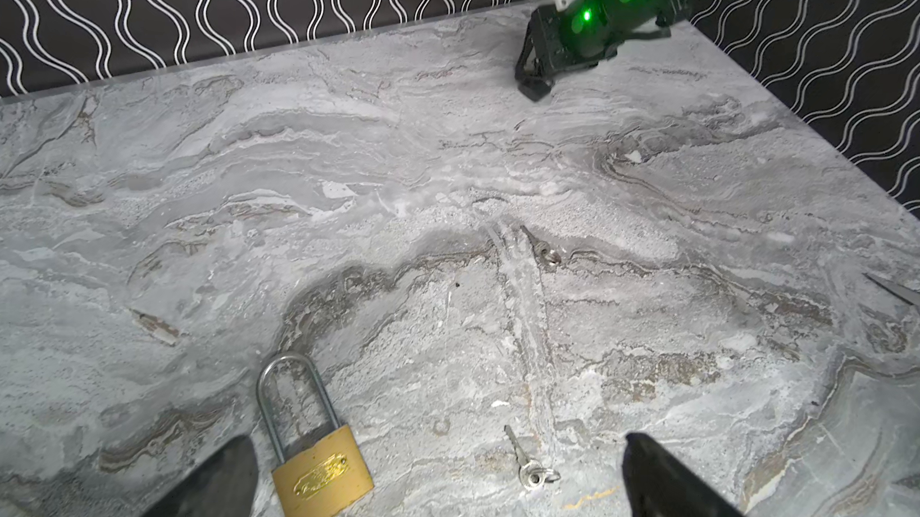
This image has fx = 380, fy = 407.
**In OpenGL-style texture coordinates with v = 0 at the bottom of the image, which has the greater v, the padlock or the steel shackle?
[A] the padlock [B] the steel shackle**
[B]

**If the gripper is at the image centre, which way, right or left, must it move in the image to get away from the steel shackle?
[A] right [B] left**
[A]

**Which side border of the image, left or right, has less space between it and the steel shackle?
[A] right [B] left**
[B]

